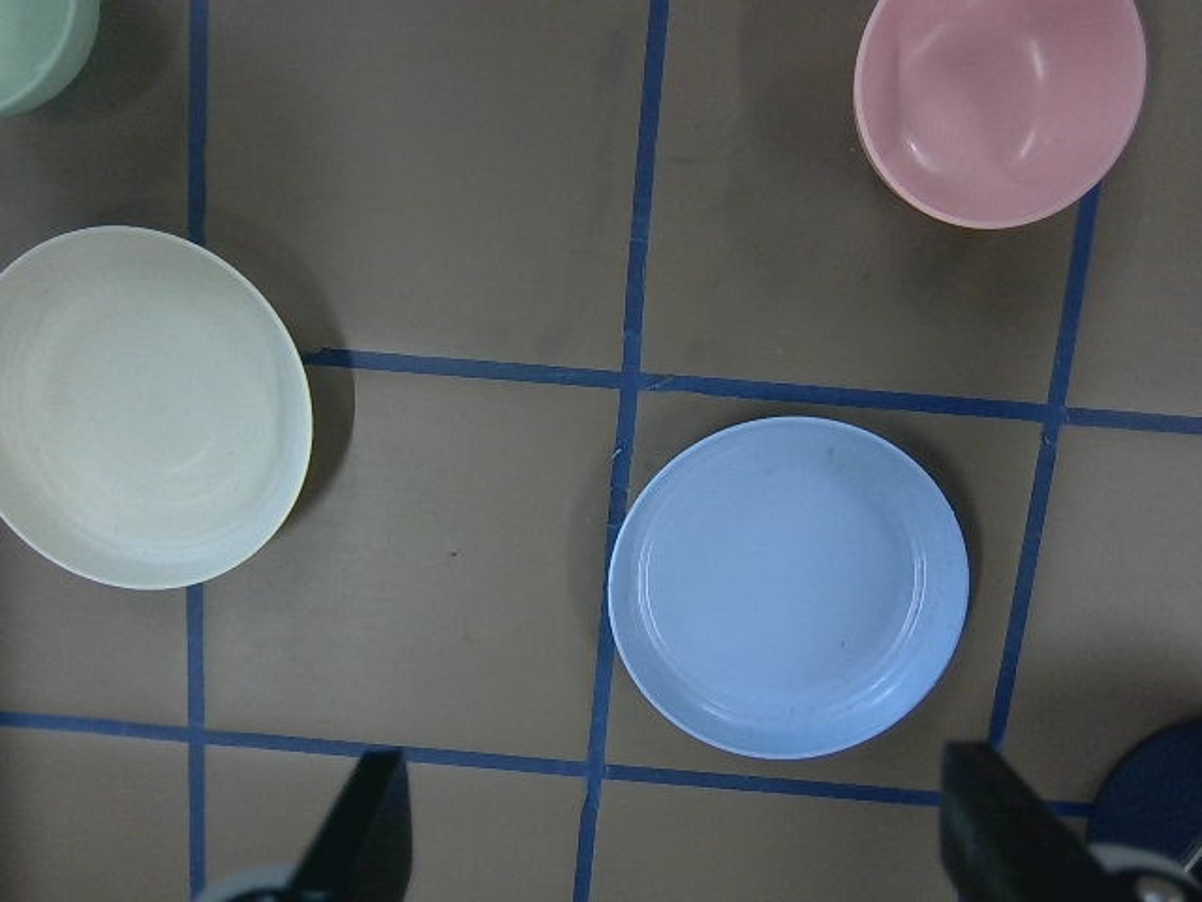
Q1. Quick one: is the blue plate at 789,587 under 0.1 meters wide? Return JSON.
A1. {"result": false}

Q2. What's the distance from my viewpoint to the blue plate at 789,587? (Unit: m) Return JSON.
A2. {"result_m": 0.511}

